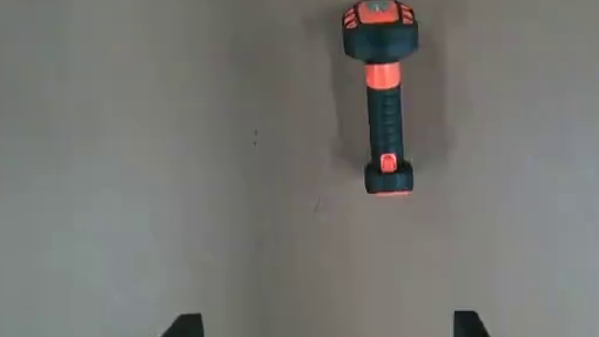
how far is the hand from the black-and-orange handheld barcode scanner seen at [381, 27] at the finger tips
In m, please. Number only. 0.297
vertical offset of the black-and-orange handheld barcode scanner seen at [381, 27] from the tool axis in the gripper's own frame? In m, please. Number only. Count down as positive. -0.140
